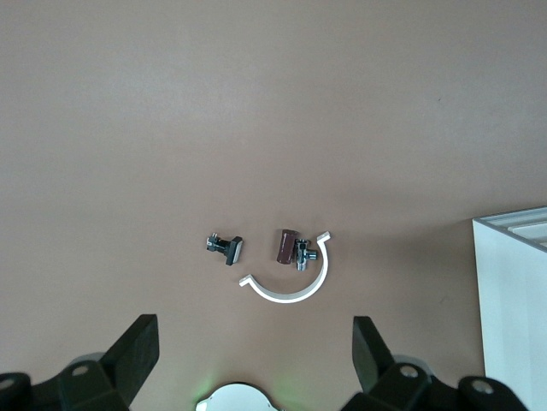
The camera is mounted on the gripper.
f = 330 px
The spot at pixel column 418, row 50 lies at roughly 0.563 m from the camera.
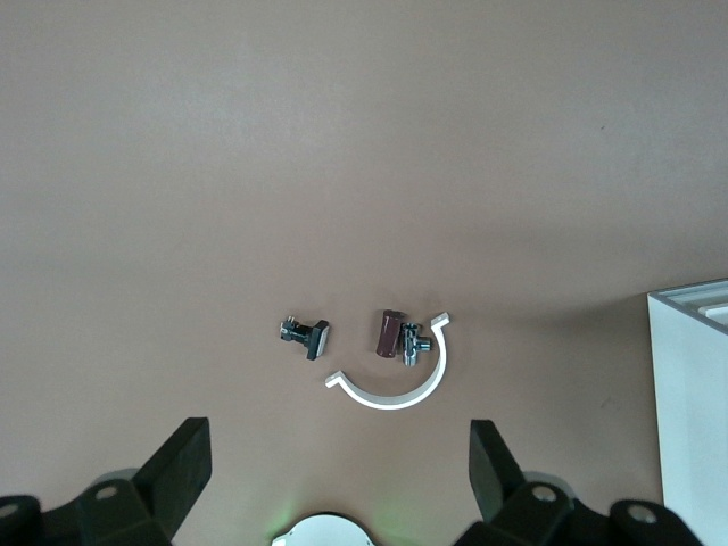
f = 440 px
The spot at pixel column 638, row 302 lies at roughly 0.595 m from the camera.
